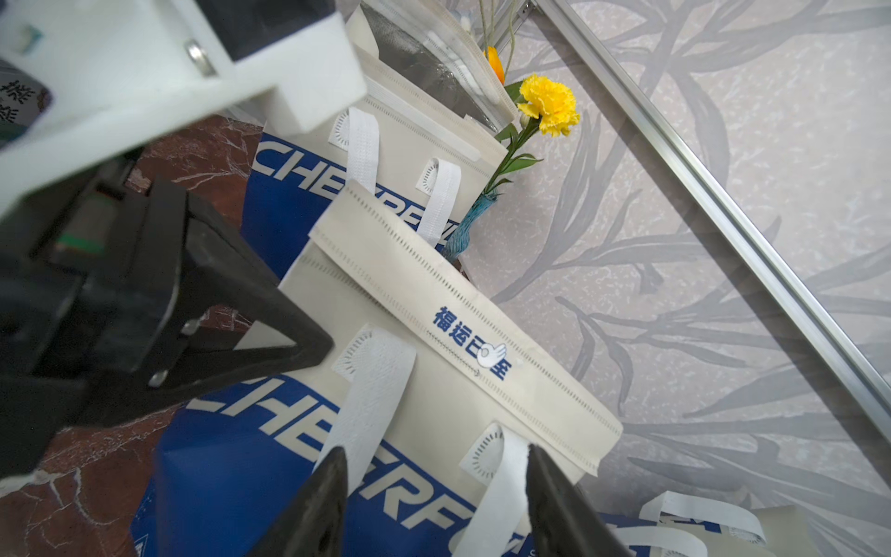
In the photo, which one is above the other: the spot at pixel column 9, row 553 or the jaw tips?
the jaw tips
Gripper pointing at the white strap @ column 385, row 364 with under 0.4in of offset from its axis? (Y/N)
N
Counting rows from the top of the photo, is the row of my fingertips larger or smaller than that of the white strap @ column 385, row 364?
larger
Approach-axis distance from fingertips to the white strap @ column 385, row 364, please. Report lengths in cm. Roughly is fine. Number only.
5
